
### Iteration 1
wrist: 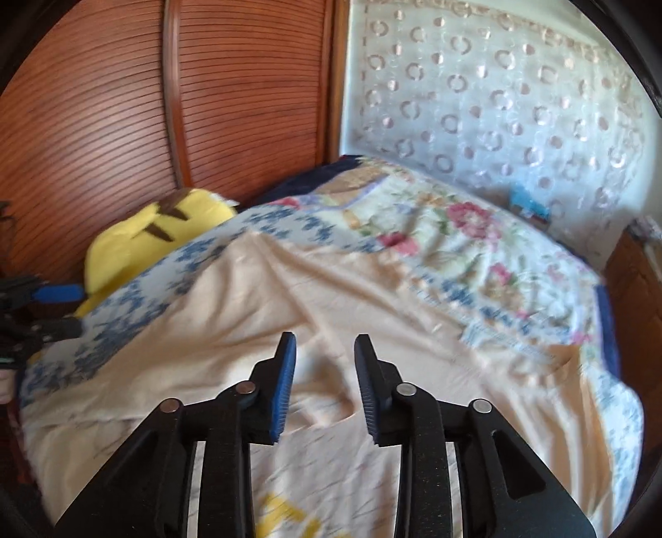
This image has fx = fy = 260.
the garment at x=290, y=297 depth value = 22.1 cm

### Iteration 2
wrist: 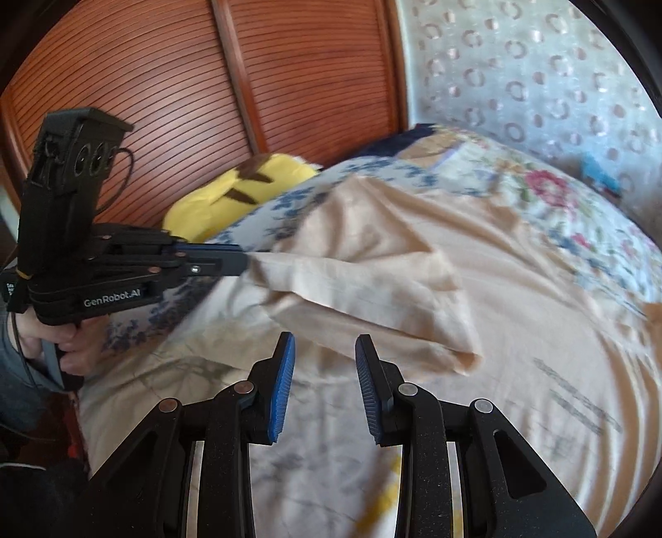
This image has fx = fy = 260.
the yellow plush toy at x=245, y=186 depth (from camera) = 50.2 cm
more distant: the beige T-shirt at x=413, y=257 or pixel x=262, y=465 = the beige T-shirt at x=413, y=257
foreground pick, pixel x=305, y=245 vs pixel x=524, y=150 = pixel x=305, y=245
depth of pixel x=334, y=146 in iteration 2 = 87.6 cm

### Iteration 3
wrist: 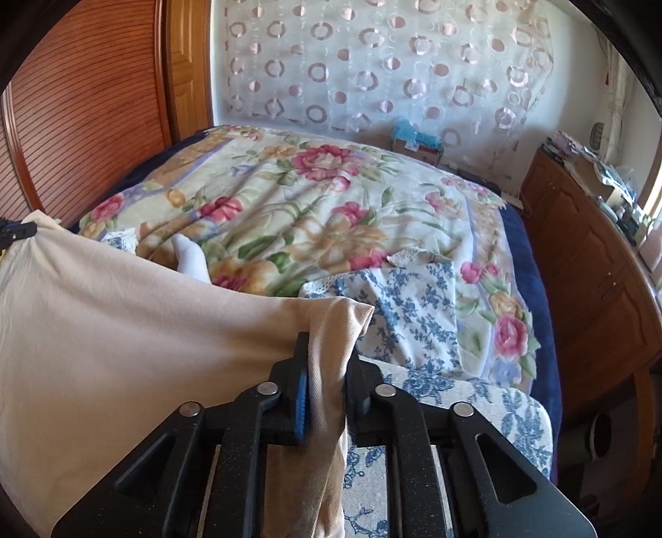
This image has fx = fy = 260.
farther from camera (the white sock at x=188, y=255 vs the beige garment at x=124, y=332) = the white sock
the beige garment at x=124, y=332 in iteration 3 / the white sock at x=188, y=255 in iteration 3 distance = 41.8 cm
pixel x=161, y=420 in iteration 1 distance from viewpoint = 5.7 cm
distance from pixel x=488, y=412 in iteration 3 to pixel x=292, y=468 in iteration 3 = 11.9 cm
